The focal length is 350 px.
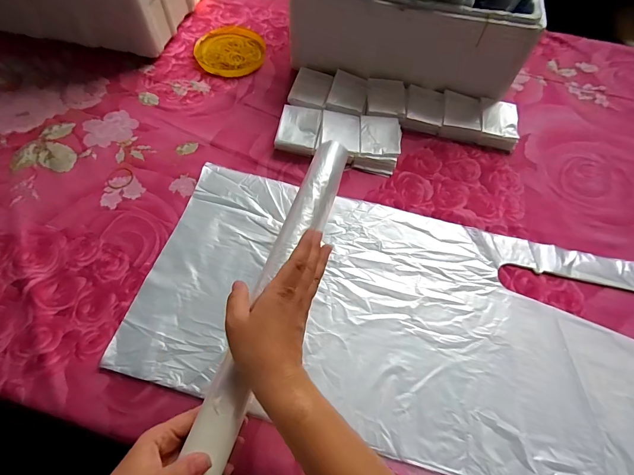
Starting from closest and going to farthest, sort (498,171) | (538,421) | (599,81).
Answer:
(538,421) → (498,171) → (599,81)

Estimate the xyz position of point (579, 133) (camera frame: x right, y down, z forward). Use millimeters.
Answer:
(457, -182, 604)

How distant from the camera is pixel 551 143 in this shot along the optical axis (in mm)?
595

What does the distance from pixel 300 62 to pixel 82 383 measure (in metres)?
0.586

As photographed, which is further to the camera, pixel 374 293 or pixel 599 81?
pixel 599 81

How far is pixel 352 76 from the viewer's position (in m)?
0.615

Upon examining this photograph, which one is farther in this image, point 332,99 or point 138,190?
point 332,99

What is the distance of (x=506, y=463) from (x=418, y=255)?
0.827 ft

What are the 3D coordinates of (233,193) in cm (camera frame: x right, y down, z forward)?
(-12.7, -6.7, 52.2)

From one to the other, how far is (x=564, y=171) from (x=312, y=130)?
1.367 feet

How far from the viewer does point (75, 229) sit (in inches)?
19.11

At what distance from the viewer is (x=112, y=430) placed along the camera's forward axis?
0.384m

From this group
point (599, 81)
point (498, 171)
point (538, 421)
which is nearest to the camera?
point (538, 421)

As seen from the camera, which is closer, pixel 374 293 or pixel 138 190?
pixel 374 293

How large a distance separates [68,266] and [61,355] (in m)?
0.117

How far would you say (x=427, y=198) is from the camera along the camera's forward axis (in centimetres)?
53.0

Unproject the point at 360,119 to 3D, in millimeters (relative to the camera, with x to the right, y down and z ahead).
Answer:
(72, -196, 577)

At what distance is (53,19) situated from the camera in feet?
2.028

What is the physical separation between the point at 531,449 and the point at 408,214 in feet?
1.025

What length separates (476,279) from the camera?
1.531ft

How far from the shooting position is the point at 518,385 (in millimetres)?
404

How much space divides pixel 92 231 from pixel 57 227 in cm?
4.9

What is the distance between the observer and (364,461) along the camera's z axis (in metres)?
0.259
